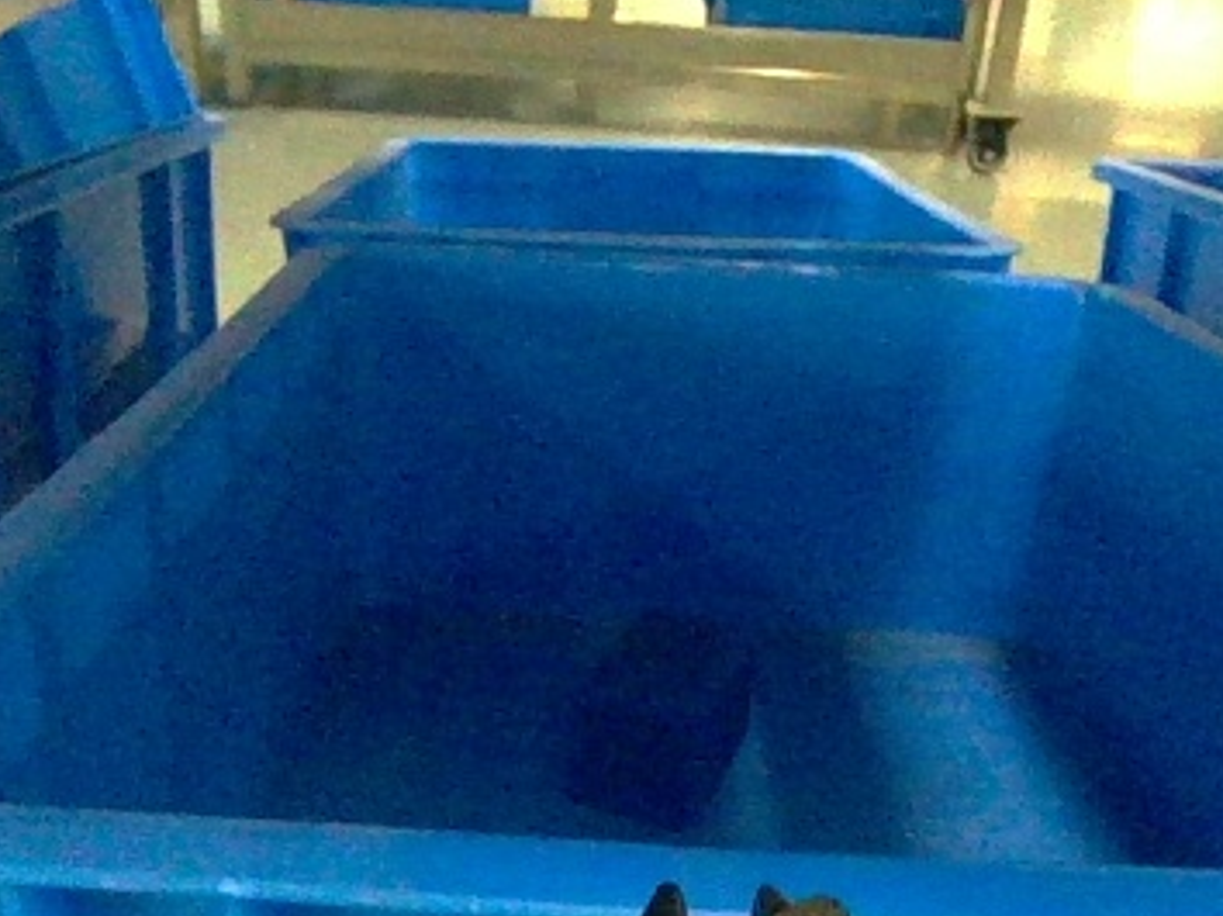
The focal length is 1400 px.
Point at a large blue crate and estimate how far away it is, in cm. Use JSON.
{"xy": [516, 195], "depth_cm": 97.0}
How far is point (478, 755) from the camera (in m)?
0.51
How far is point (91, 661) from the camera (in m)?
0.26
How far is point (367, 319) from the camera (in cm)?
54.5
